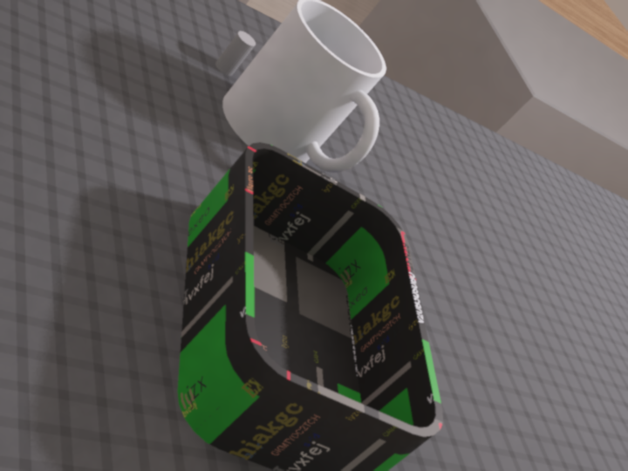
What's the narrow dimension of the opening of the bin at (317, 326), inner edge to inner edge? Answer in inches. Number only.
4.5

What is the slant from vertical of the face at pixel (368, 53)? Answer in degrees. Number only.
0

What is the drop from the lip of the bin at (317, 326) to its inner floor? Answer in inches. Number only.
2.2

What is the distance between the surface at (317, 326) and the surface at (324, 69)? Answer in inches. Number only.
7.0

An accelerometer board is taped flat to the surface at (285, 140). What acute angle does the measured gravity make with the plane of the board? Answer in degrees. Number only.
0

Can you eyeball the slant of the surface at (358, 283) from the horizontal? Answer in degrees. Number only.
90

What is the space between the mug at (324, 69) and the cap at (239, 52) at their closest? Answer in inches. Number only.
0.6

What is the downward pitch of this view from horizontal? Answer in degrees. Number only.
30

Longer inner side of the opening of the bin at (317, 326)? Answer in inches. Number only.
6.7

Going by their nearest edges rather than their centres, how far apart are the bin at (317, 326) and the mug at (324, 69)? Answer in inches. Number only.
2.4

